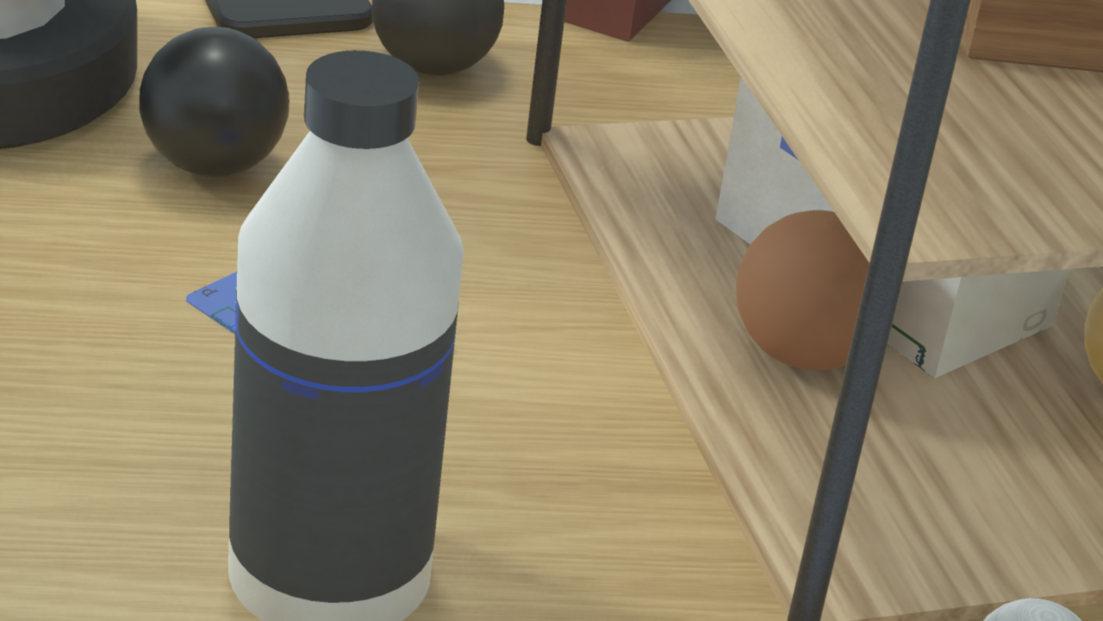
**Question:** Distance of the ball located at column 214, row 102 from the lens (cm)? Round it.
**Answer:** About 82 cm.

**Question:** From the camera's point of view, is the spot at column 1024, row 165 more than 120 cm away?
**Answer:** no

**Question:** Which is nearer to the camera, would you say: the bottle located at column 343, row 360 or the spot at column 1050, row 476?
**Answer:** That's the bottle located at column 343, row 360.

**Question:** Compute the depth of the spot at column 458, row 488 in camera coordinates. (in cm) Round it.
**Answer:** The camera is 72 cm from the spot at column 458, row 488.

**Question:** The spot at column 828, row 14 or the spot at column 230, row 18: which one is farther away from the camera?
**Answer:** Probably the spot at column 230, row 18.

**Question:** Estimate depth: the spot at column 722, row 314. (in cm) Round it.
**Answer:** 80 cm from the camera.

